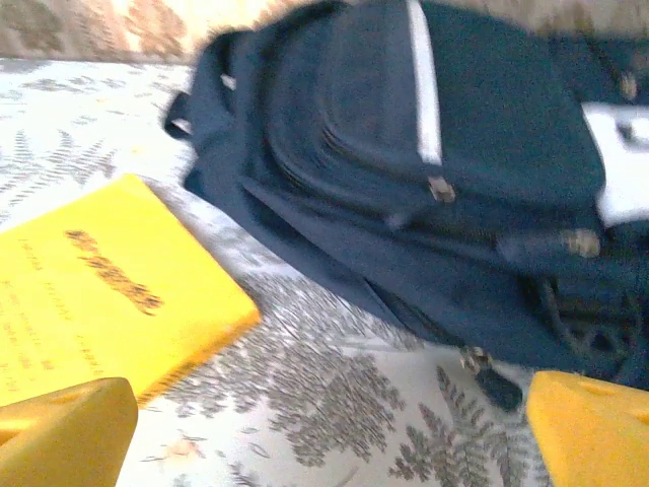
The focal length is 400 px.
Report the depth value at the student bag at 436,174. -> Approx. 18.3 cm
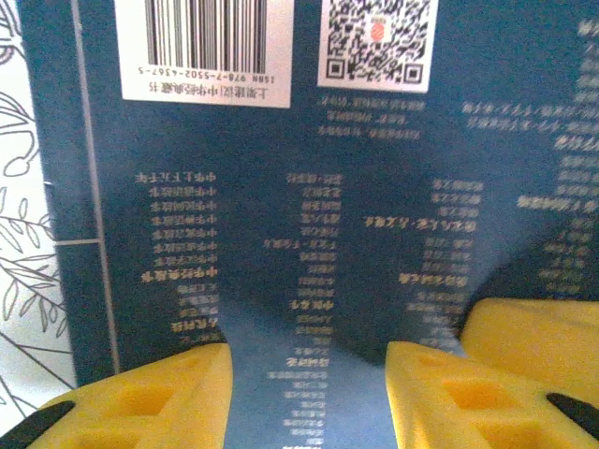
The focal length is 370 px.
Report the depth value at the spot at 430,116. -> Approx. 7.7 cm
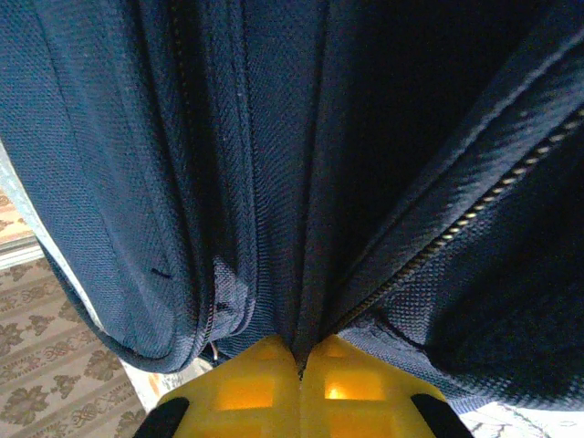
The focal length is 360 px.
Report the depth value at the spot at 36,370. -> Approx. 68.3 cm
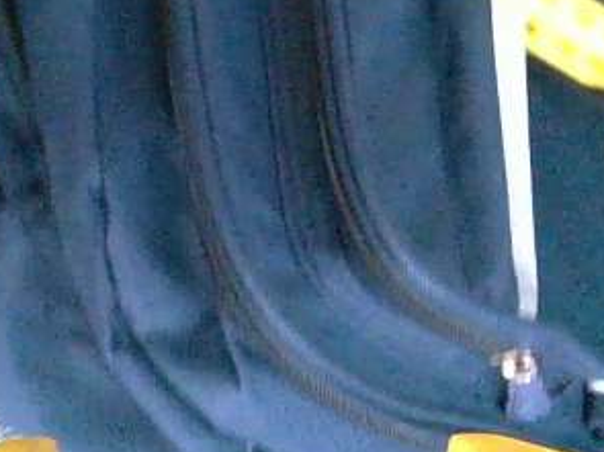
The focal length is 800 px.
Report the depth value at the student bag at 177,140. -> Approx. 19.7 cm
